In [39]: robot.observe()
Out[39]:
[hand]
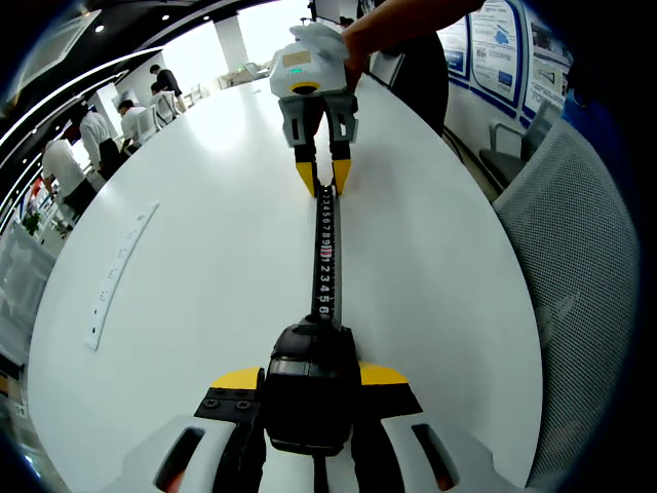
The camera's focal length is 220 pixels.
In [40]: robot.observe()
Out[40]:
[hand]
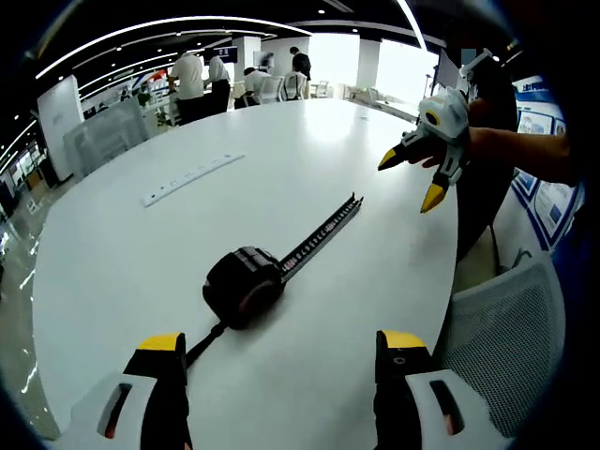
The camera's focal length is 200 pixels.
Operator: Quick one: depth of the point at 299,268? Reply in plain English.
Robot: The camera sees the point at 299,268 at a depth of 0.265 metres.
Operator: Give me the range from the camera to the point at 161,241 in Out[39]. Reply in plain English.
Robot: The point at 161,241 in Out[39] is at a depth of 0.272 metres.
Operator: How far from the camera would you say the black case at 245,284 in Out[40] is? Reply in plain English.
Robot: From the lens, the black case at 245,284 in Out[40] is about 0.168 metres away.
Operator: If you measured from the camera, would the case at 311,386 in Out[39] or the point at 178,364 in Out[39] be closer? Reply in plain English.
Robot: Between the case at 311,386 in Out[39] and the point at 178,364 in Out[39], the one more in the foreground is the case at 311,386 in Out[39].
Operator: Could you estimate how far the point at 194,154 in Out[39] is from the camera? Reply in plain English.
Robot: The point at 194,154 in Out[39] appears at a camera distance of 0.446 metres.
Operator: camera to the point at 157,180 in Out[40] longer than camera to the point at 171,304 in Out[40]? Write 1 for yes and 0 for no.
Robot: 1
